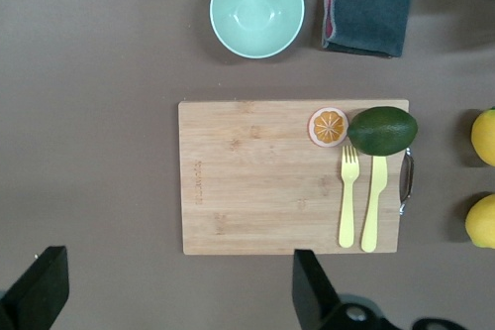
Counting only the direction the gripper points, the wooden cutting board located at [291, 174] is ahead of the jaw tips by 39.5 centimetres.
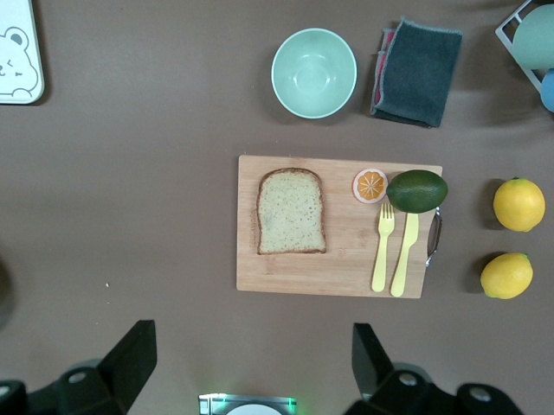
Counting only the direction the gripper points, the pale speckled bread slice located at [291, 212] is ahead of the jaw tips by 39.8 centimetres.
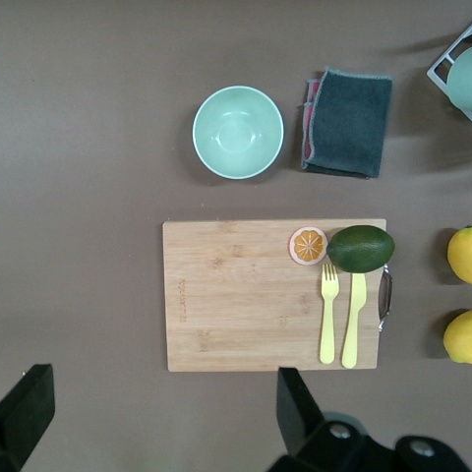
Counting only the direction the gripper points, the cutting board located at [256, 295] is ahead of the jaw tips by 40.8 centimetres.
